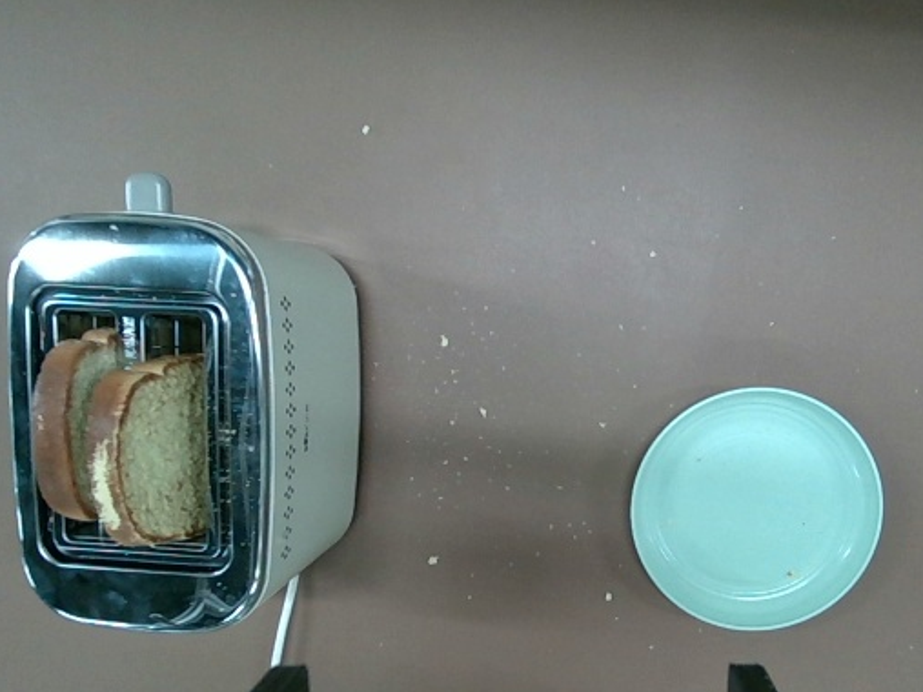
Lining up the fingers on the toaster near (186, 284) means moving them 20 centimetres left and 11 centimetres up.
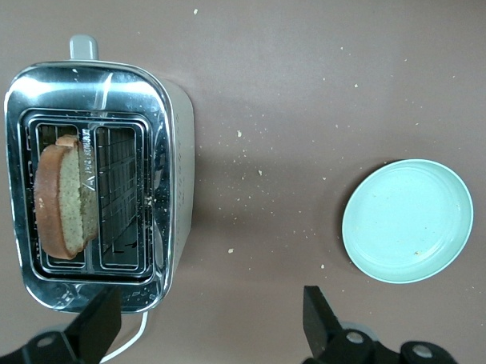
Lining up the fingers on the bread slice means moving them 13 centimetres left and 3 centimetres up.
